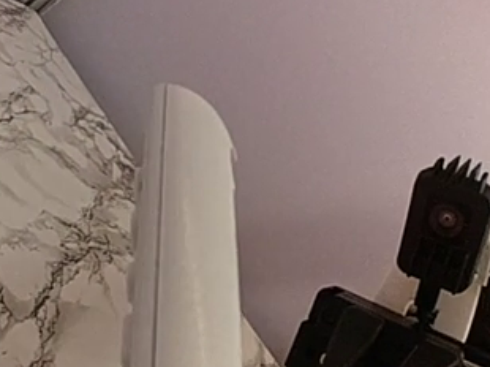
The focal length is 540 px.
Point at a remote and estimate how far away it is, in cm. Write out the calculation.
Pixel: (182, 320)
Opposite edges: (131, 318), (240, 323)
Apparent size = sqrt((240 - 131)^2 + (323 - 318)^2) = 109 px
Actual size: about 1.8 cm
Depth = focal length * actual size / apparent size = 540 * 1.8 / 109 = 8.9 cm
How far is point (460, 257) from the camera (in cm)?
20.4
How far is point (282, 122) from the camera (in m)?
0.745
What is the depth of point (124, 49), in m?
0.789
